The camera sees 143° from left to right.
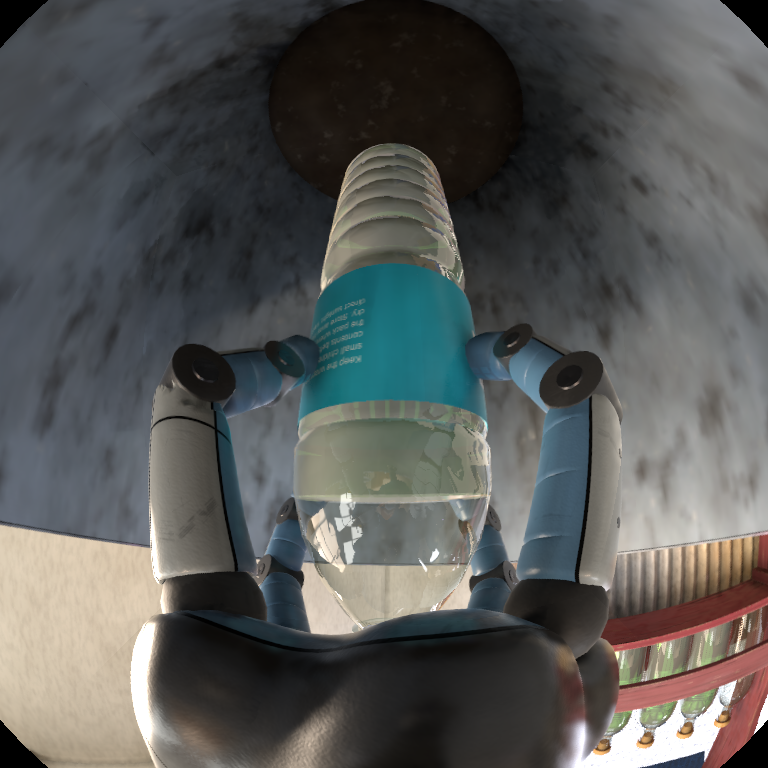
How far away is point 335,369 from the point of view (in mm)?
106

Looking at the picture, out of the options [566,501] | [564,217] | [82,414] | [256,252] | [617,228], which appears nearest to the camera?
[566,501]

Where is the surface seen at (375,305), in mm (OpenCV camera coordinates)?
(-3, -29, 111)

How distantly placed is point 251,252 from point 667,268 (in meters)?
0.275

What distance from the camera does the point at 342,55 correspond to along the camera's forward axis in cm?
15.5

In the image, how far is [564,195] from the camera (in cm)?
17.6

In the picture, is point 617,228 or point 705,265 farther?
point 617,228

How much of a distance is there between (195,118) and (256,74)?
0.292ft

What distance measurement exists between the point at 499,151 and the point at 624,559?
719 mm

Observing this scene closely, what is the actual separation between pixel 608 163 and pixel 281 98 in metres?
0.280

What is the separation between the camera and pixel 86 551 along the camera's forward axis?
0.886 meters

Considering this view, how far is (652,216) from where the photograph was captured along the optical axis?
99 millimetres

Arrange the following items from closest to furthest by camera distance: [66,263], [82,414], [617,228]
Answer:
1. [66,263]
2. [82,414]
3. [617,228]

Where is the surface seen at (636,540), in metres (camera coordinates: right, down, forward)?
(0.136, 0.085, 0.111)

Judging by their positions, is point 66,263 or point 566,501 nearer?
point 566,501

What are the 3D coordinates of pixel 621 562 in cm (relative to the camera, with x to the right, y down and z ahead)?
(48.4, 36.4, 41.8)

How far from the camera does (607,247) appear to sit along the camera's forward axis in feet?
0.474

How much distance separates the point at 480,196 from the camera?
277mm

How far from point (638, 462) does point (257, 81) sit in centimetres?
37.6

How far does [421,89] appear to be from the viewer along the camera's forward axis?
0.188 metres

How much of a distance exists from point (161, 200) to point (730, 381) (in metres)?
0.292

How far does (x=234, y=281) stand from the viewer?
0.196m

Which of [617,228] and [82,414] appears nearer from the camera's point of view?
[82,414]
